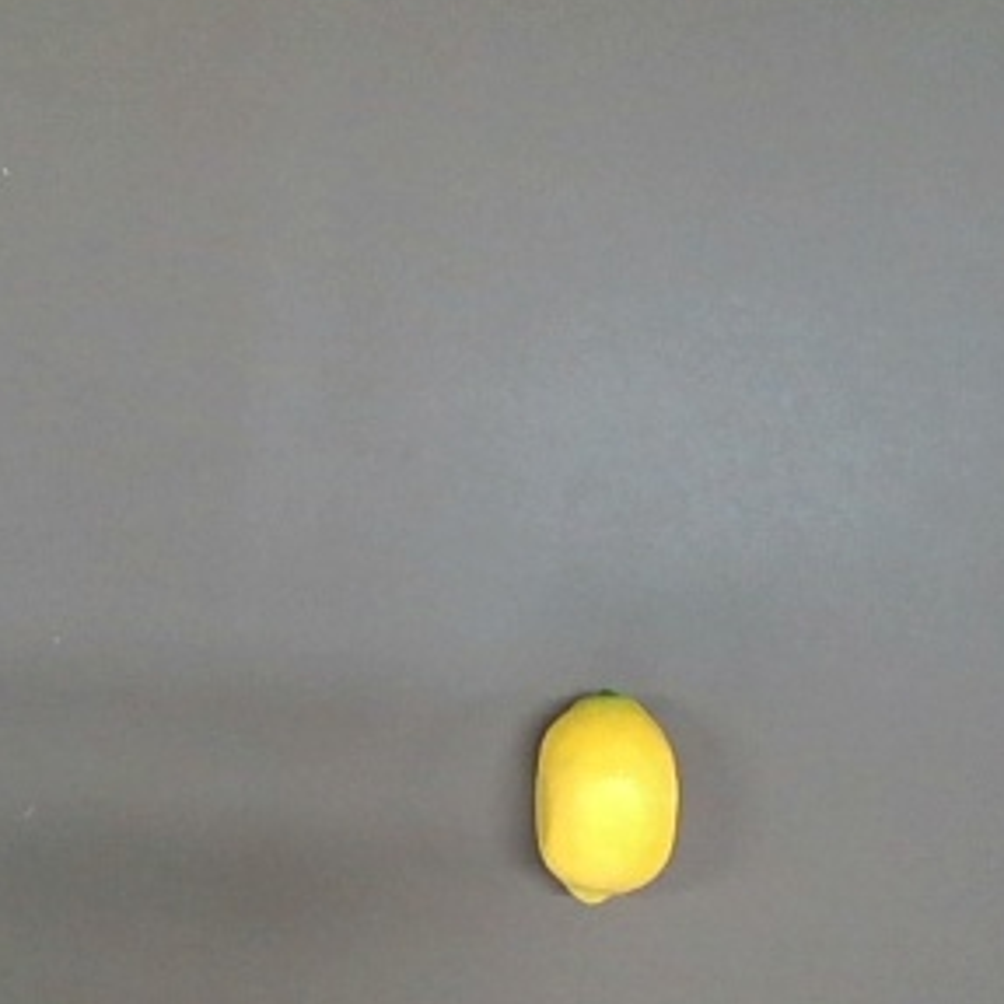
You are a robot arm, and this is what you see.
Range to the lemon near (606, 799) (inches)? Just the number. 22.3
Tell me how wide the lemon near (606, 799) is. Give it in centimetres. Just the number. 5.9
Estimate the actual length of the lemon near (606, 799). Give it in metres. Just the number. 0.086
